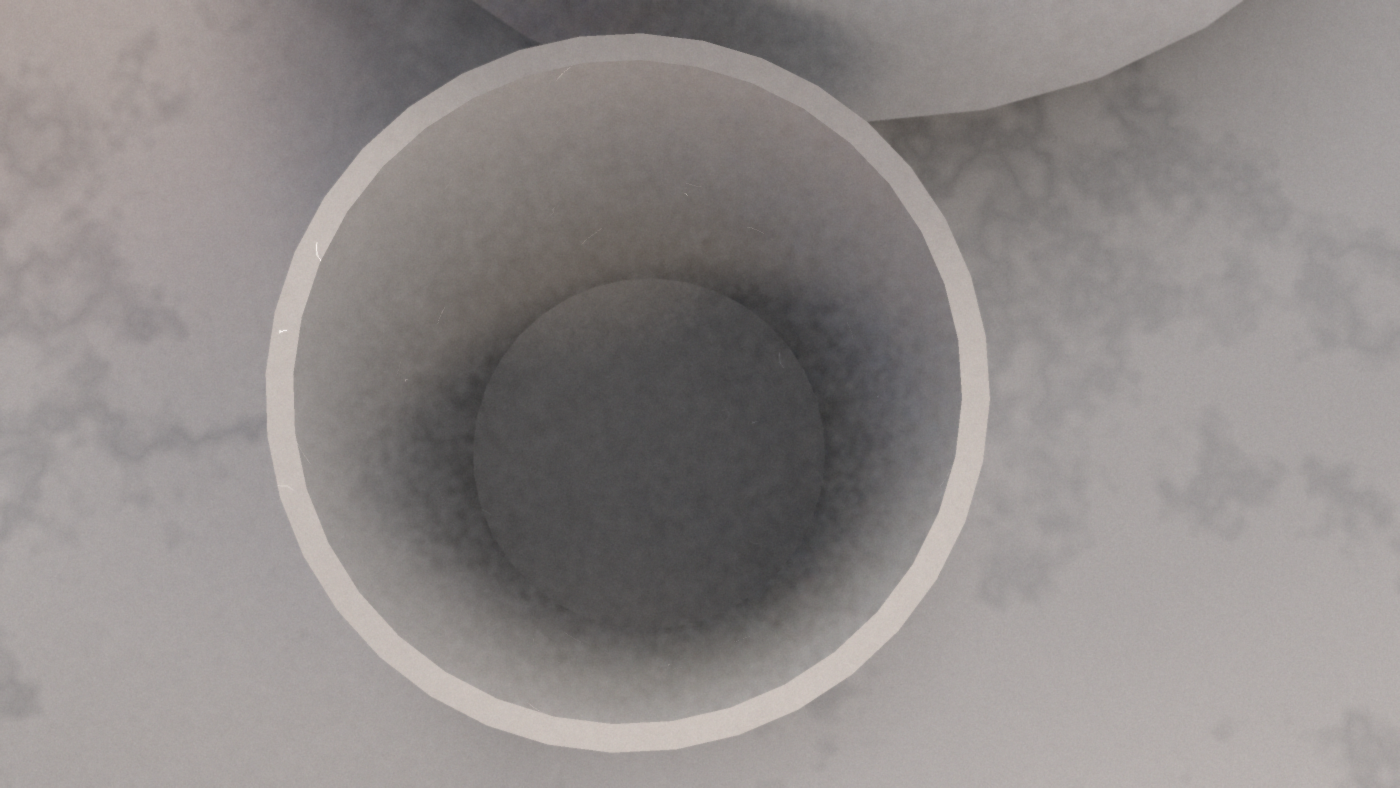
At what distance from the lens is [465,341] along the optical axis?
0.312 metres

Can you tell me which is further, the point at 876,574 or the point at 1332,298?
the point at 1332,298

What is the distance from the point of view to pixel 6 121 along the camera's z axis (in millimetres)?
338

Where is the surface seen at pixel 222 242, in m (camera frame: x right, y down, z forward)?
(-0.068, -0.022, 0.335)

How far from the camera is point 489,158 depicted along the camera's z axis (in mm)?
275

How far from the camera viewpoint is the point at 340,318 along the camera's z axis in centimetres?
26.7

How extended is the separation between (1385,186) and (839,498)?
3.66 inches

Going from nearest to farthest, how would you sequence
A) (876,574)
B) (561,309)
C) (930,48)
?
(876,574) < (930,48) < (561,309)

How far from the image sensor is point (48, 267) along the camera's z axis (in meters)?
0.335

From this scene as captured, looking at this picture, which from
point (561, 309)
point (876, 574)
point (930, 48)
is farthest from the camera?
point (561, 309)

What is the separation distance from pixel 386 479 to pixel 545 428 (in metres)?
0.046

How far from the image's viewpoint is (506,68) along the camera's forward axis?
0.259m

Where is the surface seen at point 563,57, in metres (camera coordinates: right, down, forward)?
(-0.015, -0.037, 0.259)

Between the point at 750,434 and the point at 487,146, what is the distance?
7.2 centimetres

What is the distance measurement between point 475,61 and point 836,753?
0.363ft

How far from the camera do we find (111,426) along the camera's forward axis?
332 mm

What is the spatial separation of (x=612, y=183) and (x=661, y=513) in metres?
0.053

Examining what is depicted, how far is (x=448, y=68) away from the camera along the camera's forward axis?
0.338m

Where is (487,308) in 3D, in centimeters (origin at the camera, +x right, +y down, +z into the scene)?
(-2.8, -1.1, 31.2)

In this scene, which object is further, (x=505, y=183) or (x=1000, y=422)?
(x=1000, y=422)

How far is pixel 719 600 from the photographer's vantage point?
0.324 metres

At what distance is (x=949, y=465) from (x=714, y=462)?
0.249 feet
